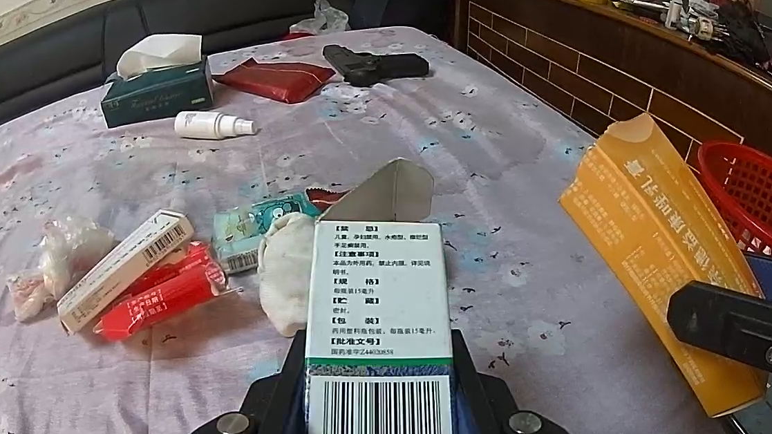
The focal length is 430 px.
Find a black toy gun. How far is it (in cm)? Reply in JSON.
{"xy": [376, 67], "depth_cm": 52.0}
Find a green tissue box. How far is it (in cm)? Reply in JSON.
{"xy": [158, 95], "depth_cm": 45.0}
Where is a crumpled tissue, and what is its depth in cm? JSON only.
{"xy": [286, 278], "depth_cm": 22.3}
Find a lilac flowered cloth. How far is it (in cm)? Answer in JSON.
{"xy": [486, 160], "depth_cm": 37.2}
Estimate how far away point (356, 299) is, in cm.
10.2
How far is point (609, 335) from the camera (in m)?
0.225
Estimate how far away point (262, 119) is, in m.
0.444
